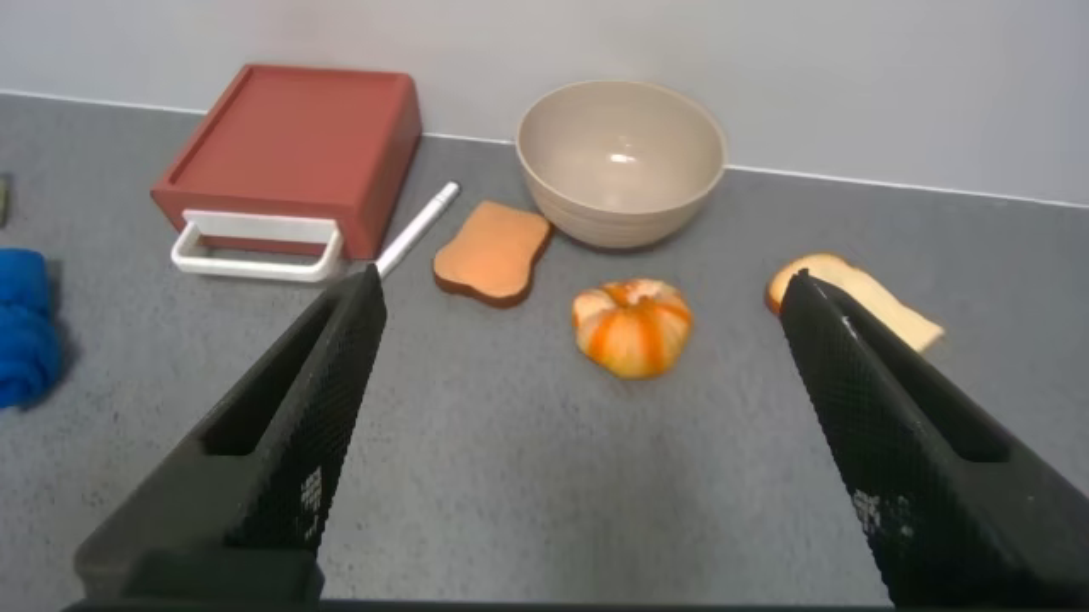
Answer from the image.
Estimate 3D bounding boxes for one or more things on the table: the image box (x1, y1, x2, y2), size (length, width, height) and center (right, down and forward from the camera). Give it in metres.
1. orange pumpkin: [573, 279, 693, 379], [0.101, 0.095, 0.046], [0.074, 0.018, 0.485] m

